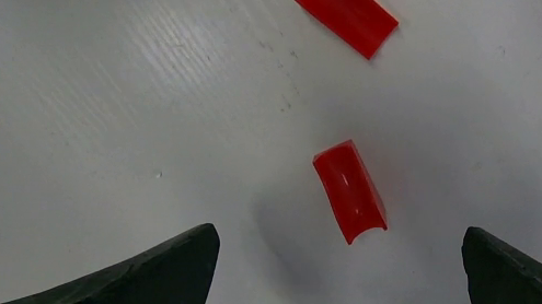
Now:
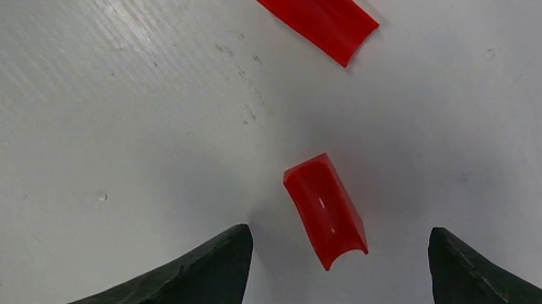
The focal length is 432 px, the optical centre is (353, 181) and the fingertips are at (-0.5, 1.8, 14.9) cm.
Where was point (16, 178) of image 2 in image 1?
[90, 155]
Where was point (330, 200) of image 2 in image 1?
[354, 182]
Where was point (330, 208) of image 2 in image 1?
[354, 188]
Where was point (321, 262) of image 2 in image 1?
[344, 237]
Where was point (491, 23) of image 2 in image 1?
[500, 22]
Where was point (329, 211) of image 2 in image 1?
[353, 191]
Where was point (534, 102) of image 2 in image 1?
out of view
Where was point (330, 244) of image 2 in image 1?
[353, 221]
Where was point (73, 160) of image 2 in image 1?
[136, 140]
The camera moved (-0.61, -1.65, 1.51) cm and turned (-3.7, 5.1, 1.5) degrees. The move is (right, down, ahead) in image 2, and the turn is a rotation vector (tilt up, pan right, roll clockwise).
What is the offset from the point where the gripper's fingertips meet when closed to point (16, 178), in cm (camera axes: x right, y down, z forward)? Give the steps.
Match in image 1: (90, 155)
Lens distortion: small
With the camera's turn undone = (90, 155) rotated by (3.7, -5.1, -1.5) degrees = (31, 132)
Parallax in y = 132 - 178 = -46 px
Pixels from centre = 132 - 181 = -49 px
Depth = (focal length * move down - pixels from centre * move ahead) / parallax = (432 * (-1.65) - (-49) * 1.51) / (-46) = (-712.8 - (-73.99)) / (-46) = -638.81 / (-46) = 13.9 cm
Right of the camera: about -11.0 cm
Down from the camera: about -0.1 cm
Offset = (right, down, depth) - fingertips = (-11.0, -0.1, 13.9) - (-0.5, 1.8, 14.9) = (-10.5, -1.9, -1.0) cm
Is that point where the fingertips would close? no
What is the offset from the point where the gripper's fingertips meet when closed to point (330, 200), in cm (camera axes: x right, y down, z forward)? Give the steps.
Match in image 1: (354, 182)
Lens distortion: small
With the camera's turn undone = (354, 182) rotated by (3.7, -5.1, -1.5) degrees = (315, 154)
Parallax in y = 154 - 200 = -46 px
Pixels from centre = 154 - 181 = -27 px
Depth = (focal length * move down - pixels from centre * move ahead) / parallax = (432 * (-1.65) - (-27) * 1.51) / (-46) = (-712.8 - (-40.77)) / (-46) = -672.03 / (-46) = 14.6 cm
Right of the camera = (x - centre x) * depth / focal length = (330 - 353) * 14.6 / 432 = -0.8 cm
Down from the camera = (y - centre y) * depth / focal length = (200 - 181) * 14.6 / 432 = 0.6 cm
Offset = (right, down, depth) - fingertips = (-0.8, 0.6, 14.6) - (-0.5, 1.8, 14.9) = (-0.3, -1.2, -0.3) cm
Is that point where the fingertips would close? maybe
